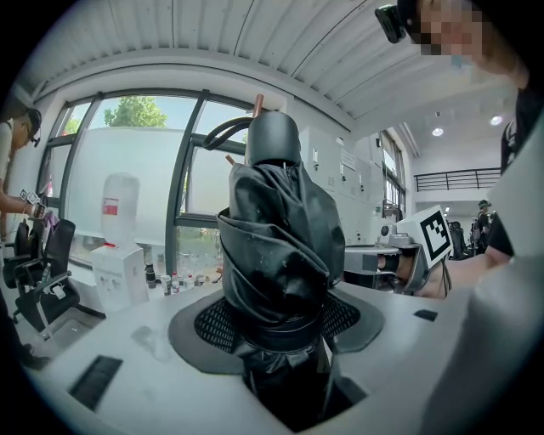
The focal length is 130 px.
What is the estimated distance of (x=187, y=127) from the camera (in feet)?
3.260

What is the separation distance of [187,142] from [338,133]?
1.952 m

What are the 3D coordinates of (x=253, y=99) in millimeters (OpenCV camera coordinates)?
(-243, -1447, 1250)

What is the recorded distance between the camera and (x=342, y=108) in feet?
4.807

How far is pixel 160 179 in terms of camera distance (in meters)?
0.986

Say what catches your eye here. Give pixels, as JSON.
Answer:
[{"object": "umbrella", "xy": [277, 242]}]

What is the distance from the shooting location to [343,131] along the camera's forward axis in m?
1.642

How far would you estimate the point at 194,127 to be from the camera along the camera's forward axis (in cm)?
104.7

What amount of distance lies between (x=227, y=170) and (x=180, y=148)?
20.93 inches

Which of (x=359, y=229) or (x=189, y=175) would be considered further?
(x=189, y=175)

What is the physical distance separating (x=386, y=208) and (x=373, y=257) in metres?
3.250

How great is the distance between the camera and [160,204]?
99.7 centimetres

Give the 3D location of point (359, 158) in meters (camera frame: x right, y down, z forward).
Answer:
(0.853, -0.577, 1.064)

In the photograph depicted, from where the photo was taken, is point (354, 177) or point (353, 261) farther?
point (354, 177)

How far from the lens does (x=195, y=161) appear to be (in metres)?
1.179

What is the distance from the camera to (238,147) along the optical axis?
1.258 metres

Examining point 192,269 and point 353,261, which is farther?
point 192,269

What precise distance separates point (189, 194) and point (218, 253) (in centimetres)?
71.5
